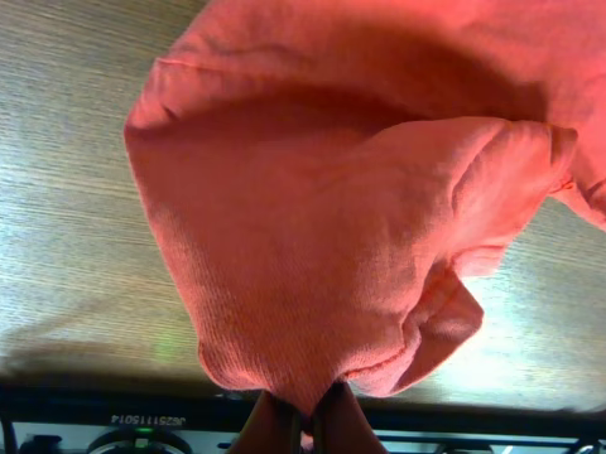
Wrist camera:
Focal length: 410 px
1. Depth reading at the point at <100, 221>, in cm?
About 21.5 cm
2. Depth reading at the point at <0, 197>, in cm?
About 20.2 cm
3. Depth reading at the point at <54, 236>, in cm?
About 21.6 cm
